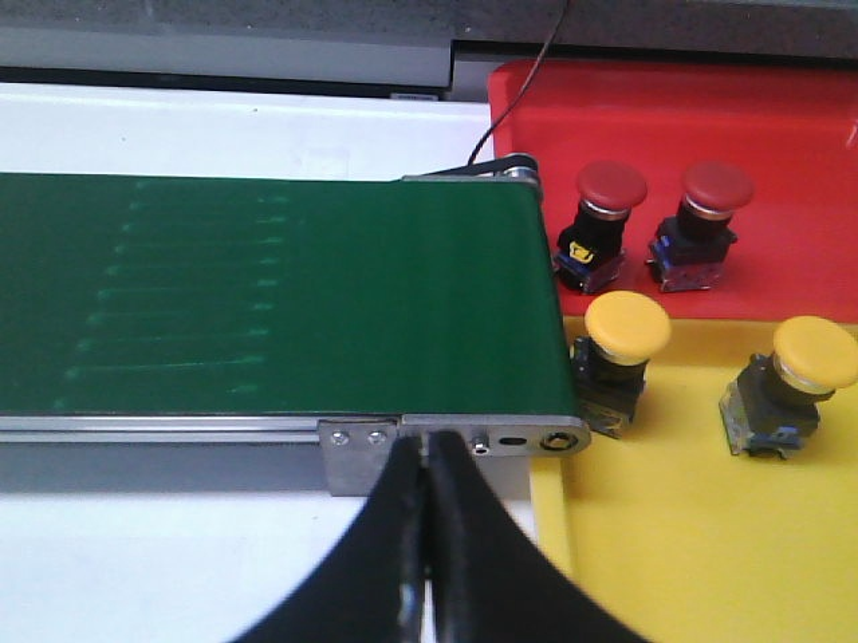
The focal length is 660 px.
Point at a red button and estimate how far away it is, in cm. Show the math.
Position in the image: (609, 184)
Endpoints: (578, 186), (646, 186)
Apparent size = 646 - 578 = 68 px
True size ≈ 3.6 cm
Depth = focal length * true size / apparent size = 660 * 3.6 / 68 = 34.9 cm
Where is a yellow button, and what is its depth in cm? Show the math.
Position in the image: (626, 322)
Endpoints: (602, 295), (653, 353)
Apparent size = sqrt((653 - 602)^2 + (353 - 295)^2) = 77 px
True size ≈ 3.5 cm
Depth = focal length * true size / apparent size = 660 * 3.5 / 77 = 30.0 cm
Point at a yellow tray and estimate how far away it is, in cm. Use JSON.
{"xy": [701, 543], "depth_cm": 31.0}
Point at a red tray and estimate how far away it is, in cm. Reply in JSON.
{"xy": [660, 117], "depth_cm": 52.7}
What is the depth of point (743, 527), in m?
0.316
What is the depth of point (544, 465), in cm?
30.4
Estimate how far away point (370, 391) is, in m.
0.278
